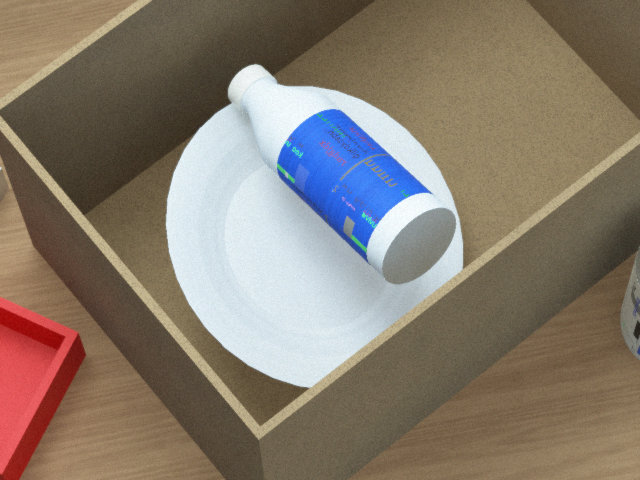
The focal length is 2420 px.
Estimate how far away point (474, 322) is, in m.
1.47
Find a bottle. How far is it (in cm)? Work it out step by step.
Pixel: (345, 176)
Edge pixels: (305, 202), (368, 135)
Apparent size = sqrt((368 - 305)^2 + (202 - 135)^2) = 92 px
Physical size: about 5.6 cm
Depth = focal length * physical size / apparent size = 2420 * 5.6 / 92 = 147.3 cm
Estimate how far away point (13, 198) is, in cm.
163.9
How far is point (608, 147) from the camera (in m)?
1.64
